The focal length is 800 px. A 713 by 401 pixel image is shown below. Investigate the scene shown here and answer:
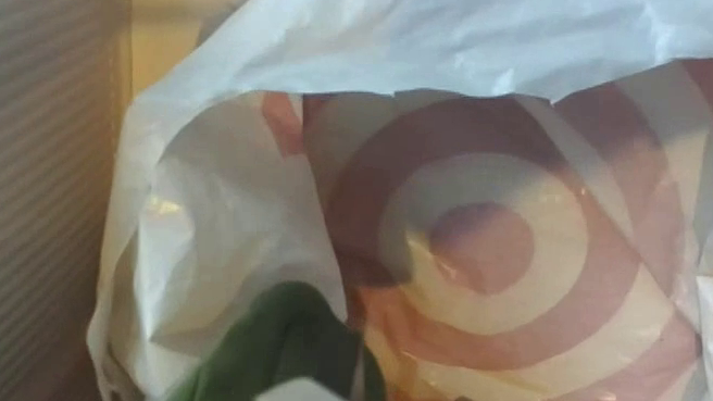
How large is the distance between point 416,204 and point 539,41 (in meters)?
0.107

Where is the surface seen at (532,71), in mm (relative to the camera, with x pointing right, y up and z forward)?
(52, 38, 235)

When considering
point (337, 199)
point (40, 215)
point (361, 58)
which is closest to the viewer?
point (361, 58)

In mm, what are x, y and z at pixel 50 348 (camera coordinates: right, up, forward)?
(-113, -55, 304)

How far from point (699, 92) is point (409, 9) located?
0.122 m

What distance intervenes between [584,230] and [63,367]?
21.2 centimetres

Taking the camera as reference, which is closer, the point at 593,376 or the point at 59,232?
the point at 59,232

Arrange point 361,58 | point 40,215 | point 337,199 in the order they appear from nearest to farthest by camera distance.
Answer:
point 361,58 < point 40,215 < point 337,199

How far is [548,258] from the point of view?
0.325 meters

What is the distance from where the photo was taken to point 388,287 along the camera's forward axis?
34.5 cm

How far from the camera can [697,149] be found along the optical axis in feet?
0.966

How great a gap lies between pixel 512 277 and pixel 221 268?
0.132 metres

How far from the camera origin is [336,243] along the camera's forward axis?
34.1 cm

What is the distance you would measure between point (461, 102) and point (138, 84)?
0.430 ft

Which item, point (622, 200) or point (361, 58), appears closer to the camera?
point (361, 58)

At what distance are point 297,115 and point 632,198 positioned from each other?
0.136 m

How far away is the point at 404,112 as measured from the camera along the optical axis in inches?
12.25

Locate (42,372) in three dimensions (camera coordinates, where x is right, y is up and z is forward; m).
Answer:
(-0.115, -0.064, 0.302)

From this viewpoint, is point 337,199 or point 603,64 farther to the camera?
point 337,199

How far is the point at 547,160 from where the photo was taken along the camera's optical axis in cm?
30.8

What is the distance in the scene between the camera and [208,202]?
10.05 inches

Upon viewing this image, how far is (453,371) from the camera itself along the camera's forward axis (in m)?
0.358

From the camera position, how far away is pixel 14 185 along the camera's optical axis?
265 mm
